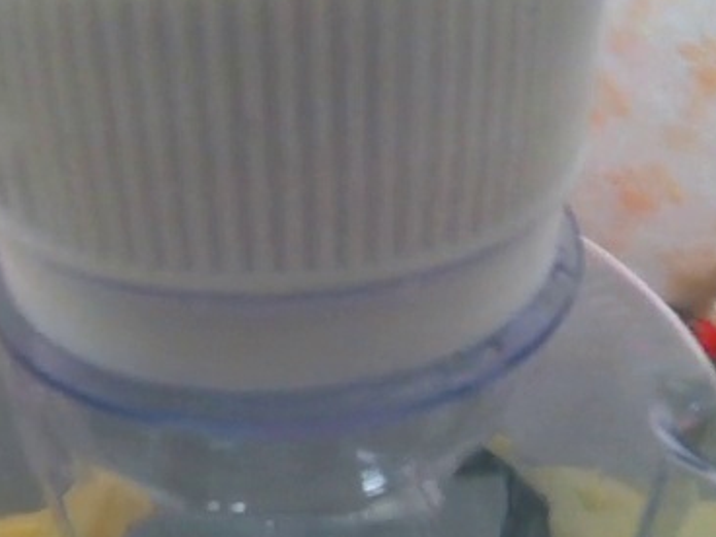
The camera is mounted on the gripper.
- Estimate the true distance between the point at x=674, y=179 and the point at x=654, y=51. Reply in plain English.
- They're about 116 mm apart.
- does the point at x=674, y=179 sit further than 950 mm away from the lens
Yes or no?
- No
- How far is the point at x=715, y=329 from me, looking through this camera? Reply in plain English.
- It's about 634 mm away.
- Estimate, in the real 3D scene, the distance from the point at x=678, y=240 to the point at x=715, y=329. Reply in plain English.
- Just about 82 mm.
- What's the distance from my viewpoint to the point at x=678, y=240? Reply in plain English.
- The camera is 671 mm from the point at x=678, y=240.
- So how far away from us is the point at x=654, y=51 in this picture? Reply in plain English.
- Approximately 566 mm.
